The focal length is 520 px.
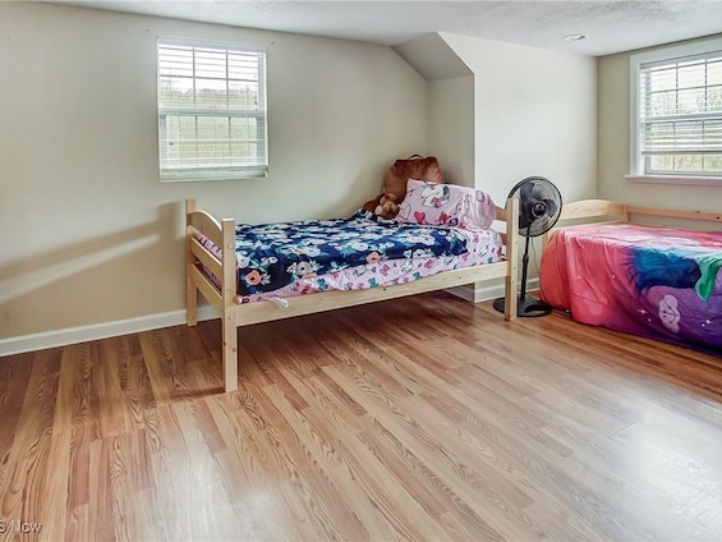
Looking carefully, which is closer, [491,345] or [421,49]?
[491,345]

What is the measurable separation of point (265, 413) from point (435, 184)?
233cm

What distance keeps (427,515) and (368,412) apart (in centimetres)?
76

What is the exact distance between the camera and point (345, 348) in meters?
3.26

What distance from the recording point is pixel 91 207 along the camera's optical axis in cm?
342

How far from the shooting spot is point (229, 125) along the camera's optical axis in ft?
12.5

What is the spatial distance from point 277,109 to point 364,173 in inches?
34.8

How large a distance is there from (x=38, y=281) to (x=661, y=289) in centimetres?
389

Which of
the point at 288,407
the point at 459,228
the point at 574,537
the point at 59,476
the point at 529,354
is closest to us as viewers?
the point at 574,537

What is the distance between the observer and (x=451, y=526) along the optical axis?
1644 mm

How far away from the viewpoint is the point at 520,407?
95.3 inches

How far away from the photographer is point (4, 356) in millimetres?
3238

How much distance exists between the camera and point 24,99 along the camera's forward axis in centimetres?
319

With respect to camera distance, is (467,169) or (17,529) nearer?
(17,529)

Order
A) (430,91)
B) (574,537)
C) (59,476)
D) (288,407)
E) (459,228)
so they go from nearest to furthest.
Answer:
(574,537)
(59,476)
(288,407)
(459,228)
(430,91)

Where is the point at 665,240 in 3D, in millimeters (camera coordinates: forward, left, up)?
(3505, -2092, 207)

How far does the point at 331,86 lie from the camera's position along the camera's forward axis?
410 cm

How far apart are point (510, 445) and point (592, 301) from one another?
1.87m

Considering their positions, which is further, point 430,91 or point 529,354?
point 430,91

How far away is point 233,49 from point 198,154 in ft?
2.57

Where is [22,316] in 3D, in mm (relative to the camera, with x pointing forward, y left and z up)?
(3300, 2095, -281)

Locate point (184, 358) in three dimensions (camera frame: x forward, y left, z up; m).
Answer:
(3.14, 1.05, -0.52)

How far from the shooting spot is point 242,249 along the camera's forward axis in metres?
2.89
